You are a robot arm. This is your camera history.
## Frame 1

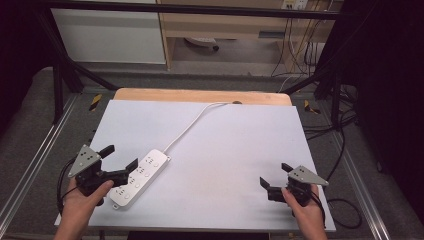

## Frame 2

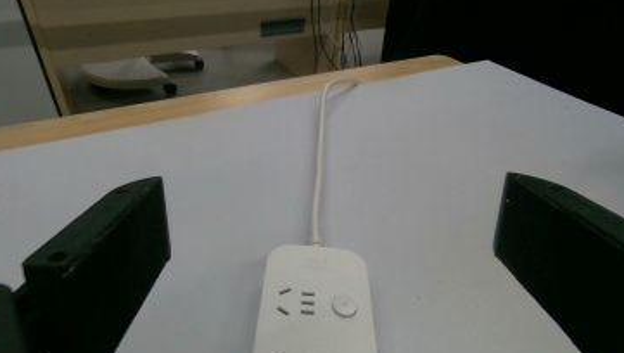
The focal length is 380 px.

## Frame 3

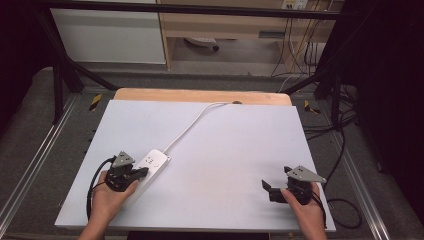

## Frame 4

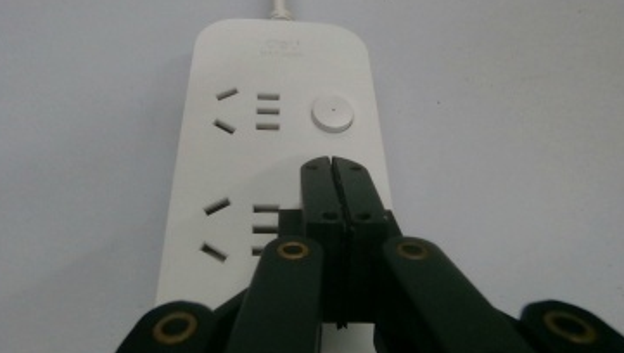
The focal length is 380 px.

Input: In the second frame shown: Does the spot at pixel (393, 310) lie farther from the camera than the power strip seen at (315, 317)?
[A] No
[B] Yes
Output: B
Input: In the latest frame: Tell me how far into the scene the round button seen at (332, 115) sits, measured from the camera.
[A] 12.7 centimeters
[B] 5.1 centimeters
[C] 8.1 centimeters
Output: A
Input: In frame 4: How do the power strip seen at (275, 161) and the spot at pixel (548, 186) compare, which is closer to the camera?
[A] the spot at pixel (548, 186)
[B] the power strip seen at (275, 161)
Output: B
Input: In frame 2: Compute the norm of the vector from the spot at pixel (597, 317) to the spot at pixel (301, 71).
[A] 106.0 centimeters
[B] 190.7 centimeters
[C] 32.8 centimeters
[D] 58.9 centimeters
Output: B
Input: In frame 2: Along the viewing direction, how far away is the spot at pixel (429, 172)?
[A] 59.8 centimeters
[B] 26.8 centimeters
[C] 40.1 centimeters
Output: C
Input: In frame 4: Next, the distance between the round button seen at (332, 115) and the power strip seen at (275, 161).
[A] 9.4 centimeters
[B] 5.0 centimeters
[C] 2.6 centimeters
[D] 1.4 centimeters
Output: C
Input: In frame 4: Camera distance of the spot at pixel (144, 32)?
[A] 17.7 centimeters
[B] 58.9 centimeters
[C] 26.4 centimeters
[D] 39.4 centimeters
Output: A
